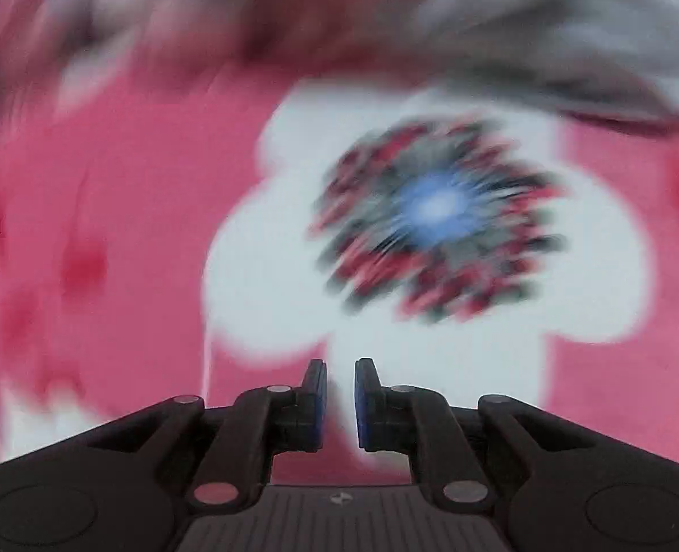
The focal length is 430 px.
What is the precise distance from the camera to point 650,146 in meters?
0.216

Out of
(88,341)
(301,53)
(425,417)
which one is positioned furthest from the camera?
(301,53)

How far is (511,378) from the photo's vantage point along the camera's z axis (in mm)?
173

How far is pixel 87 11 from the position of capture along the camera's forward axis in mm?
342

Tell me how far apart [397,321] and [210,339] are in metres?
0.091

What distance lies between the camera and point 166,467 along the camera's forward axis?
6.4cm

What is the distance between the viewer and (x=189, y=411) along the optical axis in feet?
0.270

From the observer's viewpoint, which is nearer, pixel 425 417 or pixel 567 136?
pixel 425 417

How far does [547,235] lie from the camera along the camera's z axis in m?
0.201

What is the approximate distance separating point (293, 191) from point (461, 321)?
0.380ft

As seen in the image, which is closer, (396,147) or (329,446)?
(329,446)

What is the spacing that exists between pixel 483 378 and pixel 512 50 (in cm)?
17.4

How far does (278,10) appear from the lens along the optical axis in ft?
0.811

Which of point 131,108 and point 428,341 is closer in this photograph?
point 428,341

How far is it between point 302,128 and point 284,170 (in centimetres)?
3.5

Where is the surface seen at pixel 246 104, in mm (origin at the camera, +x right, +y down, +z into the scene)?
(-65, -119, 277)

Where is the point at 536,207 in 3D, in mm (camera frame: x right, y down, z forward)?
(105, -36, 209)

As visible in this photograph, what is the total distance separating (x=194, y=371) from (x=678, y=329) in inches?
9.63

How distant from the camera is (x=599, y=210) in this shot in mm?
203

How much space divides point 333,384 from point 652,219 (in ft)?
0.650

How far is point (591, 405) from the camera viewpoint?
0.161 metres

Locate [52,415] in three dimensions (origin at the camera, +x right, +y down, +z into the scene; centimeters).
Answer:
(-16.2, 7.9, 19.3)

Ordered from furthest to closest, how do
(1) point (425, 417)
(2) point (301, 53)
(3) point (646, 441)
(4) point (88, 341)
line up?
(2) point (301, 53) → (4) point (88, 341) → (3) point (646, 441) → (1) point (425, 417)
